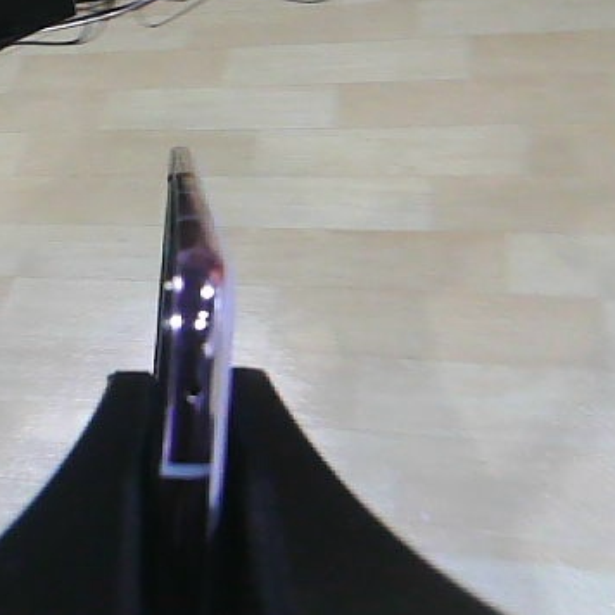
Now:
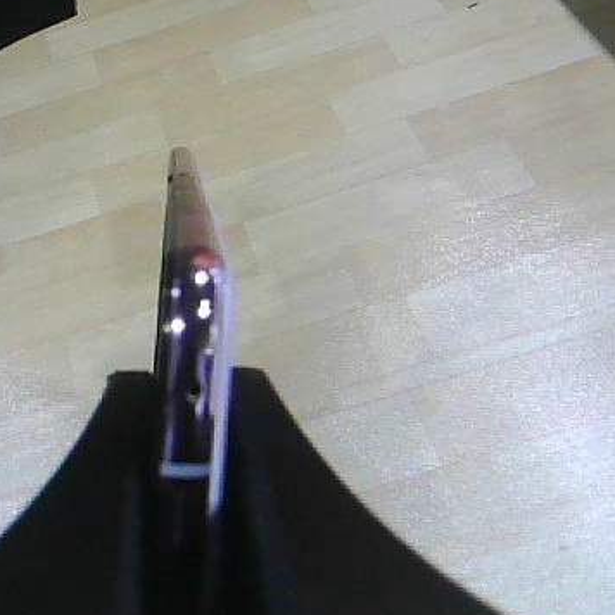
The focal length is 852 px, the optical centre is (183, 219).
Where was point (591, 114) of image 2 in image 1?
out of view
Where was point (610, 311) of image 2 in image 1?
out of view
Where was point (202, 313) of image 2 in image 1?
moved
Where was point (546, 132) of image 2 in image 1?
out of view
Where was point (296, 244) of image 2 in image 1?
out of view
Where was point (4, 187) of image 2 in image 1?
[332, 162]
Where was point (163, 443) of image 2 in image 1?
moved
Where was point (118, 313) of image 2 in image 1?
[425, 350]
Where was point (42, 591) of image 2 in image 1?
on the gripper
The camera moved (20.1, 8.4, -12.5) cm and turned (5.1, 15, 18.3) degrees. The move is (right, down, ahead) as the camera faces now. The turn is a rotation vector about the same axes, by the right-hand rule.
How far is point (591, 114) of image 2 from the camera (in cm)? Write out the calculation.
Match in image 1: out of view, so can't triangulate
Estimated depth ≈ 151.6 cm
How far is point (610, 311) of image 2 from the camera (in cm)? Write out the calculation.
Match in image 1: out of view, so can't triangulate
Estimated depth ≈ 127.4 cm
